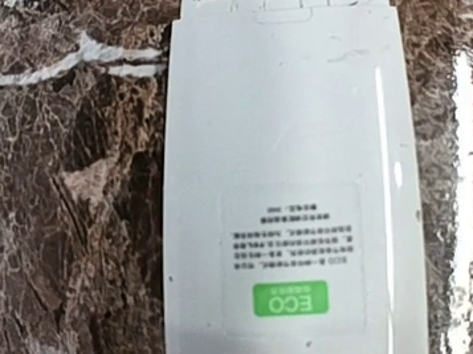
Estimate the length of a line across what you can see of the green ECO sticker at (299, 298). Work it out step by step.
Real size ≈ 1.5 cm
Edge pixels: (253, 300), (327, 297)
Apparent size = √((327 − 253)² + (300 − 297)²) = 74 px
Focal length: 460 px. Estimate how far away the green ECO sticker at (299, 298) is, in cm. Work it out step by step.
Distance from the camera = focal length × real size / apparent size = 460 × 1.5 / 74 = 9.3 cm
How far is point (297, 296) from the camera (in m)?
0.086
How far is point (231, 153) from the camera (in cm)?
9.4
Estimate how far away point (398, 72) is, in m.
0.096
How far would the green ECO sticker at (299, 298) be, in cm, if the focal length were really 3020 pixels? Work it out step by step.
Distance from the camera = focal length × real size / apparent size = 3020 × 1.5 / 74 = 61.2 cm
